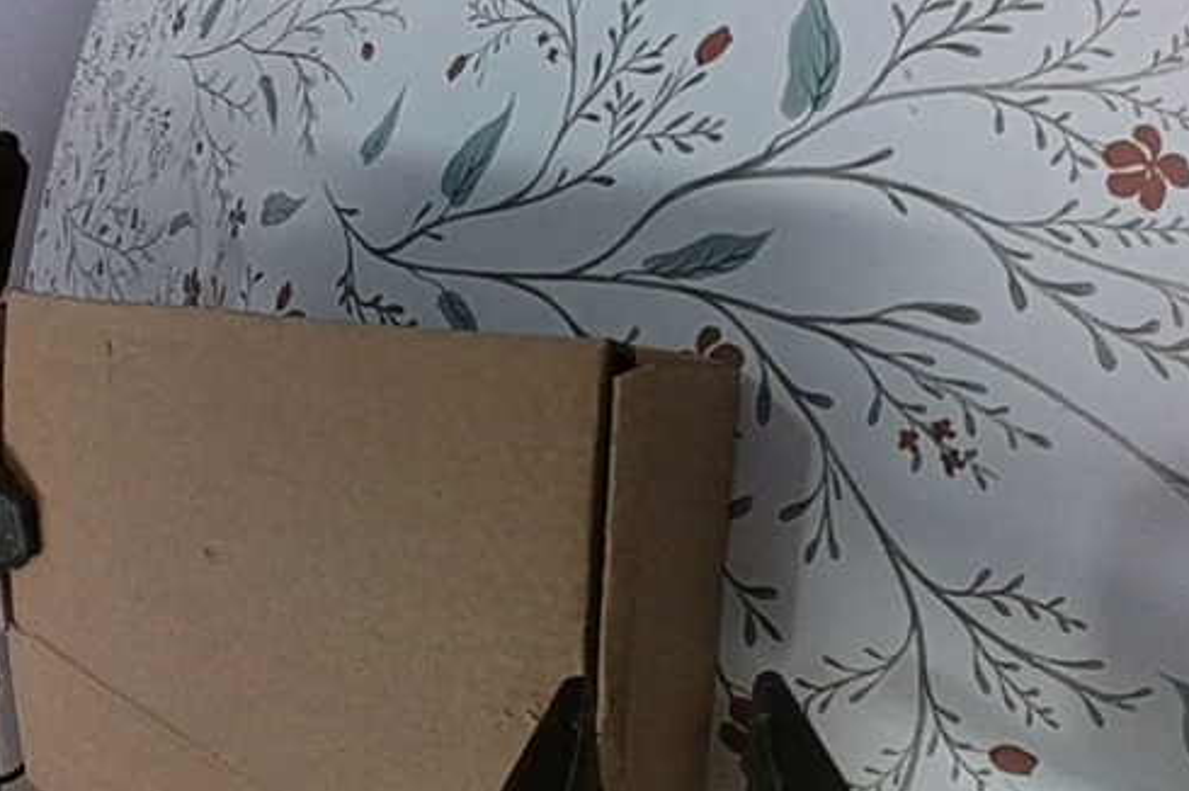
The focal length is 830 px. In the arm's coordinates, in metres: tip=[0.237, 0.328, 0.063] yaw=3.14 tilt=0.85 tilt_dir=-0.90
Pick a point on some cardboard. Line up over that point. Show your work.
Cardboard: at (340, 547)
Spot straight below the gripper: (843, 624)
Error right in the image ~ -0.056 m
Error up in the image ~ 0.017 m
Image right, in the arm's axes = (cos(yaw), sin(yaw)) = (cos(3.14), sin(3.14)) = (-1.000, 0.002)
Image up, in the arm's axes = (-sin(yaw), cos(yaw)) = (-0.002, -1.000)
Move = error right * image right + error up * image up = -0.056 * (-1.000, 0.002) + 0.017 * (-0.002, -1.000) = (0.056, -0.017) m
Target = tip + move = (0.237, 0.328) + (0.056, -0.017) = (0.293, 0.311) m
Length of the move = sqrt(0.056**2 + (-0.017)**2) = 0.059 m
Lined up before the move (within 0.02 m)? 0.059 >= 0.02, so no
